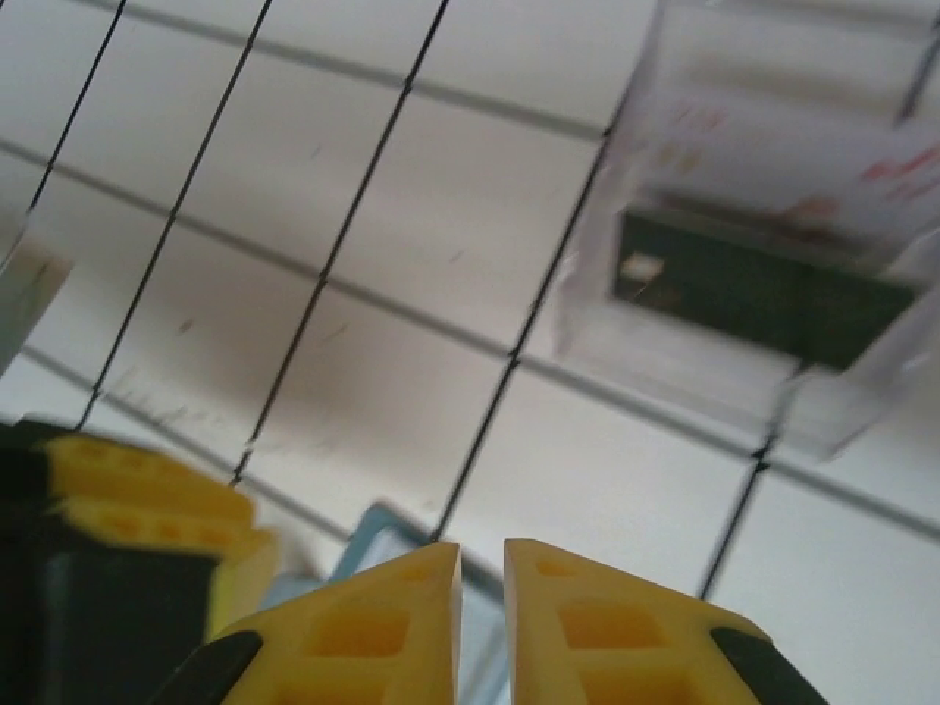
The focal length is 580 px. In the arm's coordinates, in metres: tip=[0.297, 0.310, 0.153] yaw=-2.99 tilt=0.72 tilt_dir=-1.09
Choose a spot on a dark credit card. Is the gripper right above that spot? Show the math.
Dark credit card: pixel (764, 287)
Going straight down, the gripper lands at: (579, 517)
Error right in the picture: about 0.066 m
Error up in the picture: about 0.073 m
Picture right, in the arm's axes = (cos(yaw), sin(yaw)) = (cos(-2.99), sin(-2.99)) = (-0.989, -0.151)
Picture up, in the arm's axes = (-sin(yaw), cos(yaw)) = (0.151, -0.989)
Move = error right * picture right + error up * picture up = 0.066 * (-0.989, -0.151) + 0.073 * (0.151, -0.989) = (-0.054, -0.082) m
Goal = tip + move = (0.297, 0.310) + (-0.054, -0.082) = (0.243, 0.228) m
Distance to move = sqrt((-0.054)^2 + (-0.082)^2) = 0.098 m
Lined up (within 0.02 m)? 0.098 >= 0.02, so no
